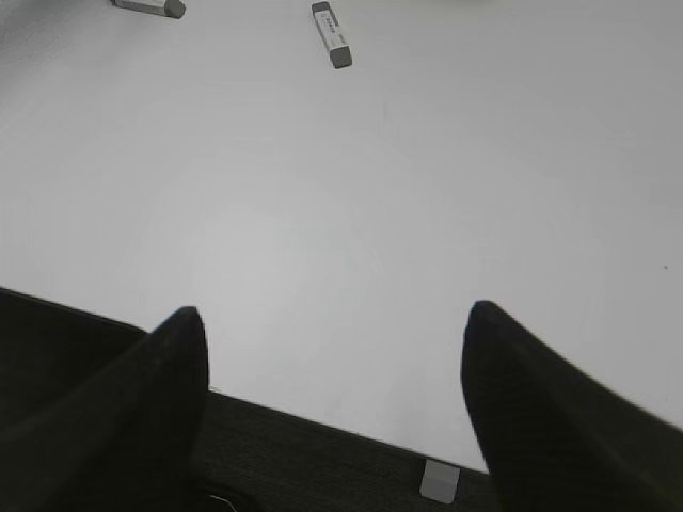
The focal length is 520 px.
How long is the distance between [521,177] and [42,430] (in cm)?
35.5

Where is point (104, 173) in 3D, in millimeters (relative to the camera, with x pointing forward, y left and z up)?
(375, 170, 45)

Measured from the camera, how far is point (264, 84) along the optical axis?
41.5cm

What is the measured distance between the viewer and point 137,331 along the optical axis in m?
0.328

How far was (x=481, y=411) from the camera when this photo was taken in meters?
0.111

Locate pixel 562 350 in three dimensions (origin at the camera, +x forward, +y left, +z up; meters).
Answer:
(0.321, -0.134, -0.069)

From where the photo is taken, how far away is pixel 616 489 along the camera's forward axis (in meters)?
0.061

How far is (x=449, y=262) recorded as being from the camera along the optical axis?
34.7 centimetres

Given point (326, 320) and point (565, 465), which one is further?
point (326, 320)

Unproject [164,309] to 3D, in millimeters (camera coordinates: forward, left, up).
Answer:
(330, 112, -46)

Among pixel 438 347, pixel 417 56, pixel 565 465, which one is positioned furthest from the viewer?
pixel 417 56

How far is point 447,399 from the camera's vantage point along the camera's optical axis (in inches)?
12.11

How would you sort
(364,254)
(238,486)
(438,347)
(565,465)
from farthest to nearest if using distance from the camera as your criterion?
(238,486)
(364,254)
(438,347)
(565,465)

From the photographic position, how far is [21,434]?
0.238 ft

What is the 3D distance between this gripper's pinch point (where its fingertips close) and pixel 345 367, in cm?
20.1

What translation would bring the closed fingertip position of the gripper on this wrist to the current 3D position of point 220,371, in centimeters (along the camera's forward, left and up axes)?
(19.2, 7.2, -5.5)

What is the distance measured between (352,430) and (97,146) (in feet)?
0.883

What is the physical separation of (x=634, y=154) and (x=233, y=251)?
29.8 cm

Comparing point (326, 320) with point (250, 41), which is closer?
point (326, 320)

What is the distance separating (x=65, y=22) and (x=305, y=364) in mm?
354

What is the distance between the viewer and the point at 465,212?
1.194 ft

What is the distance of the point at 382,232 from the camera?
35.6 cm

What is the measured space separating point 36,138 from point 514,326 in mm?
394

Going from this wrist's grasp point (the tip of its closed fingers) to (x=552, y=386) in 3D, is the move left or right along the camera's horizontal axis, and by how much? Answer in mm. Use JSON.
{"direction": "right", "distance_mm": 34}

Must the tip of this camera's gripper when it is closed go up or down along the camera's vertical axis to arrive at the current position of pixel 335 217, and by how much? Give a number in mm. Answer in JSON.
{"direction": "up", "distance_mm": 39}

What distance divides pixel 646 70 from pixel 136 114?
0.403 meters

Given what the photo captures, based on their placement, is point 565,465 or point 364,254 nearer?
point 565,465
